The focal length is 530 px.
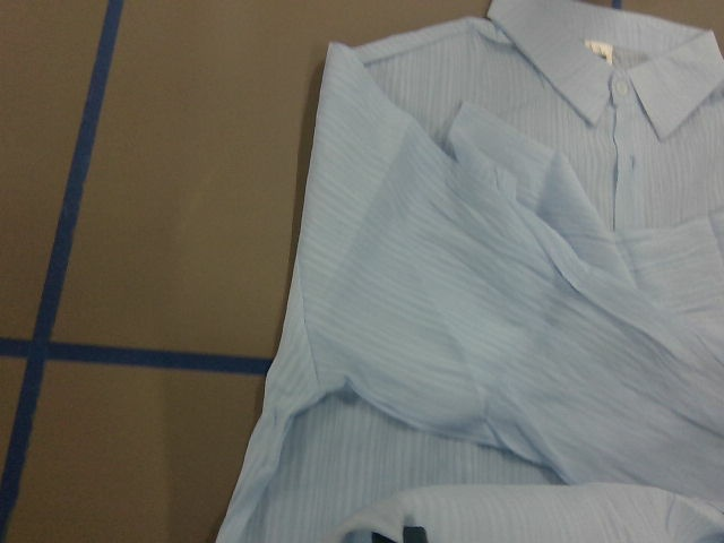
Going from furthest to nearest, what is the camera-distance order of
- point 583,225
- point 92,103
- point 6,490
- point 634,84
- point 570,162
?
point 634,84
point 570,162
point 583,225
point 92,103
point 6,490

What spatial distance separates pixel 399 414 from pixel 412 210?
0.136 m

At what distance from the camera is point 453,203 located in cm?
36.8

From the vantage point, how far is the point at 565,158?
15.73 inches

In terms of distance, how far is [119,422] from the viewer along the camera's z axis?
0.940 feet

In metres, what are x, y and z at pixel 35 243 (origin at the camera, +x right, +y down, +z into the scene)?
(-0.189, -0.018, 0.303)

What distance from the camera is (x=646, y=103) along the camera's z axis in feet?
1.415

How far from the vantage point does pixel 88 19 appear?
1.158 feet

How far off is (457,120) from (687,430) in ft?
0.871

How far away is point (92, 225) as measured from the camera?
313 millimetres

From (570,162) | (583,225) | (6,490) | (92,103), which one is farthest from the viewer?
(570,162)

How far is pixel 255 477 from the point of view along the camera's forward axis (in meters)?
0.285

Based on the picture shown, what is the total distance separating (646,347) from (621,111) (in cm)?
19.8

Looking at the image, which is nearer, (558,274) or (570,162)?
(558,274)

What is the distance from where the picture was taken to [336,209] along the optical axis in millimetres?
347

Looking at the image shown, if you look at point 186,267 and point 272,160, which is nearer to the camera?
point 186,267

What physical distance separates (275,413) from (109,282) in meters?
0.123

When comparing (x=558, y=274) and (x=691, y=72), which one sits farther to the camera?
(x=691, y=72)

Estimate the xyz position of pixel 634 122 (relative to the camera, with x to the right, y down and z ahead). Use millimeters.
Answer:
(219, -123, 424)

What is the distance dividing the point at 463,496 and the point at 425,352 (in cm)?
11.3

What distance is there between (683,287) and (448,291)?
0.183 m

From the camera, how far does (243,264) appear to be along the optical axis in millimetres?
325

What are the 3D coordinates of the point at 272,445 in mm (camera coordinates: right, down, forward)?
(-50, 94, 290)
